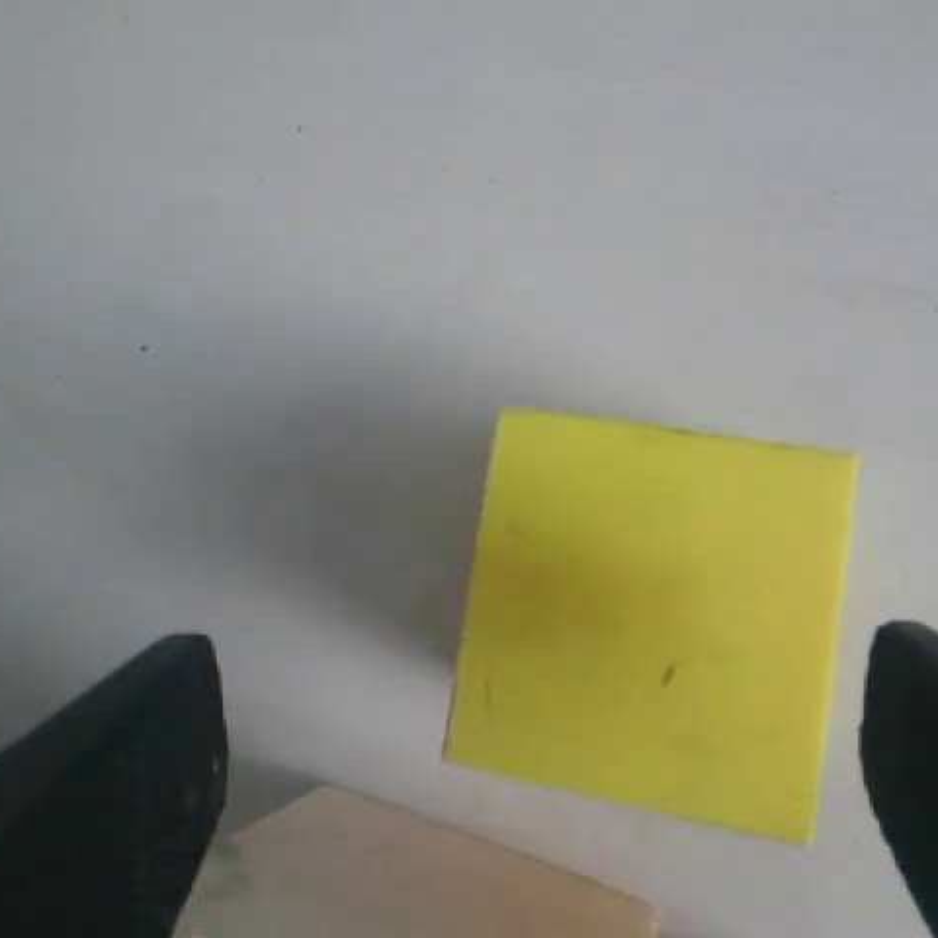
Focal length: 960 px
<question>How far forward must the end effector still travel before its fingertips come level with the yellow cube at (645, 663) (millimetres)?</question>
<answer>31 millimetres.</answer>
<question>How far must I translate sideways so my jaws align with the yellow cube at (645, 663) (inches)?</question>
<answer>Right: 0.7 inches.</answer>
